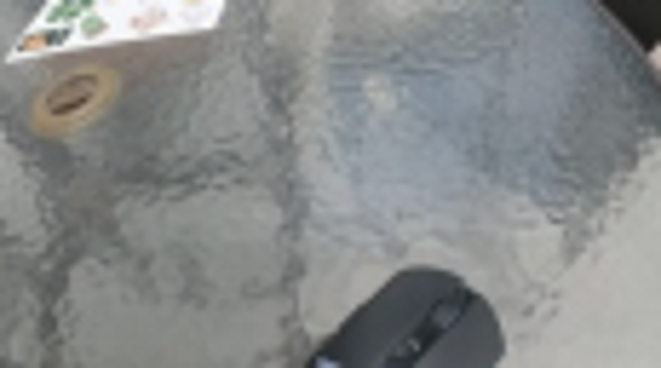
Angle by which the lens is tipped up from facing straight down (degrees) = 39
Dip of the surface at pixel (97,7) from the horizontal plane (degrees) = 0
